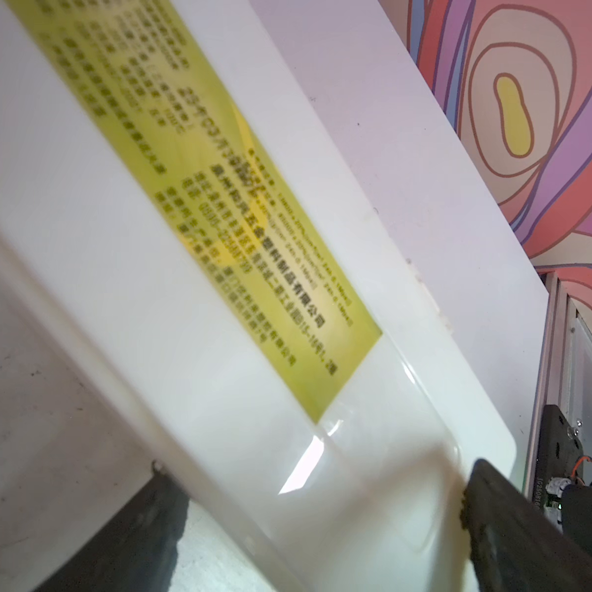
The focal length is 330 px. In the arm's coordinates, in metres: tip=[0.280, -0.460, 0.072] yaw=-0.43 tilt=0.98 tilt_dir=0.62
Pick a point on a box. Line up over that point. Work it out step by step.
Box: pixel (151, 307)
Where the gripper would land: (229, 456)
Offset right in the image ≈ -0.053 m
Offset up in the image ≈ 0.034 m
Image right, in the arm's axes = (cos(yaw), sin(yaw)) = (cos(-0.43), sin(-0.43)) = (0.909, -0.417)
Image up, in the arm's axes = (-sin(yaw), cos(yaw)) = (0.417, 0.909)
Move = offset right * image right + offset up * image up = -0.053 * (0.909, -0.417) + 0.034 * (0.417, 0.909) = (-0.034, 0.053) m
Target = tip + move = (0.280, -0.460) + (-0.034, 0.053) = (0.246, -0.407) m
Length of the move = sqrt((-0.034)^2 + 0.053^2) = 0.063 m
Lined up to begin with (within 0.02 m)? 0.063 >= 0.02, so no
